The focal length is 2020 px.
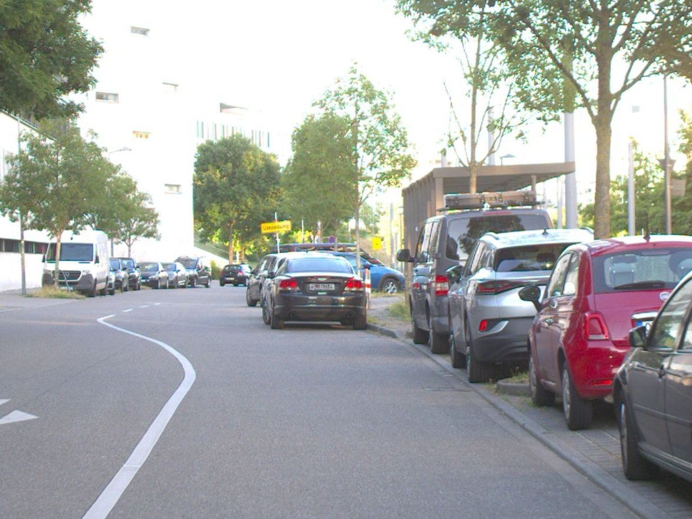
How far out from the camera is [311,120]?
7181cm

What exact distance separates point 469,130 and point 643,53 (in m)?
12.7

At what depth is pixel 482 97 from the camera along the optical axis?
32.7 m

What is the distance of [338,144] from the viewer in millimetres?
60107

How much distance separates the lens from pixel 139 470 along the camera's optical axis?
13.4 meters

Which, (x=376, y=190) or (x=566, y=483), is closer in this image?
(x=566, y=483)

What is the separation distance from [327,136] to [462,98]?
2643 centimetres

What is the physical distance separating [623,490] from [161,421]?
5.36 metres

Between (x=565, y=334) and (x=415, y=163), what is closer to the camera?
(x=565, y=334)

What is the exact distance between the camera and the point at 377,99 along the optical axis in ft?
199

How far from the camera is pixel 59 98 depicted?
32.7 m

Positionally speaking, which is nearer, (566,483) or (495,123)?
(566,483)

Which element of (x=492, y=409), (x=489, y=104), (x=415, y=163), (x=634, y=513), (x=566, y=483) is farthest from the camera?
(x=415, y=163)

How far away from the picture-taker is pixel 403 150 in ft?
195

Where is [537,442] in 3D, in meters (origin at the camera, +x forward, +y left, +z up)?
(15.87, -1.50, -1.42)

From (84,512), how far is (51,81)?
73.5 feet

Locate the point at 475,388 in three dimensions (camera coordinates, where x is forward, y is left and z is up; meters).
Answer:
(21.53, -1.37, -1.36)

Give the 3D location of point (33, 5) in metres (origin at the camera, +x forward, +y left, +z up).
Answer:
(30.68, 4.76, 3.85)

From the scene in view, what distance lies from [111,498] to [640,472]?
11.0ft

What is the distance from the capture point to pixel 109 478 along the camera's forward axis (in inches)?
510

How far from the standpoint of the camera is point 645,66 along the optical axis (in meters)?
20.3

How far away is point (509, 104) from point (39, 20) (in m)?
7.93

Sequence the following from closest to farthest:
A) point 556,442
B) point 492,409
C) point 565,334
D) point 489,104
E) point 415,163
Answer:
point 556,442
point 565,334
point 492,409
point 489,104
point 415,163
